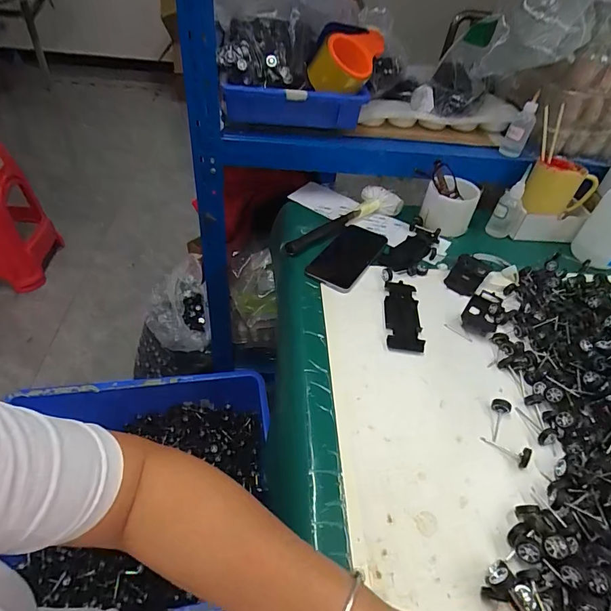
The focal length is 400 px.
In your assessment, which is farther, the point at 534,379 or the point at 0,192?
the point at 0,192

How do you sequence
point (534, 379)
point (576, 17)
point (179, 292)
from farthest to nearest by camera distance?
point (179, 292)
point (576, 17)
point (534, 379)

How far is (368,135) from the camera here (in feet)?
2.42

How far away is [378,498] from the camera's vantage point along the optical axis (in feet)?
1.21

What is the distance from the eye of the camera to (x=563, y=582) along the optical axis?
318 millimetres

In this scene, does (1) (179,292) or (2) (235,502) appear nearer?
(2) (235,502)

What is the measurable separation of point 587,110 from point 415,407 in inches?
25.13

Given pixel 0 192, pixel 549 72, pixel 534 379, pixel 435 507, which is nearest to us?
pixel 435 507

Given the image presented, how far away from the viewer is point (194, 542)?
0.890ft

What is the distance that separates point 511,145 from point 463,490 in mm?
619

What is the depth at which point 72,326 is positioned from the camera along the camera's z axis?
5.066ft

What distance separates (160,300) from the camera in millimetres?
1269

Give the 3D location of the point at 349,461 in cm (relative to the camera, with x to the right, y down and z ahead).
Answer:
(4.3, 15.4, 39.2)

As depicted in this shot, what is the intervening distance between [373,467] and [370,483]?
0.055 ft

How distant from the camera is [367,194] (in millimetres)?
743

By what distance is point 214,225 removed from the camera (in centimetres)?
77.7

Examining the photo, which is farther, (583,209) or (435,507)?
(583,209)

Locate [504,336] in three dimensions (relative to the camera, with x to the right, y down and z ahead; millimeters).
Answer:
(260, 41, 519)

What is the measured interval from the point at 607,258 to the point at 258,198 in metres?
0.66

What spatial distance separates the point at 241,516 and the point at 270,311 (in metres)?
0.69

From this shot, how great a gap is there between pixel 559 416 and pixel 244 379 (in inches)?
27.94

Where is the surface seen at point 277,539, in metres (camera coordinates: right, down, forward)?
(-0.019, 0.155, 0.264)

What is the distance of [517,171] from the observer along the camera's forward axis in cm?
74.6
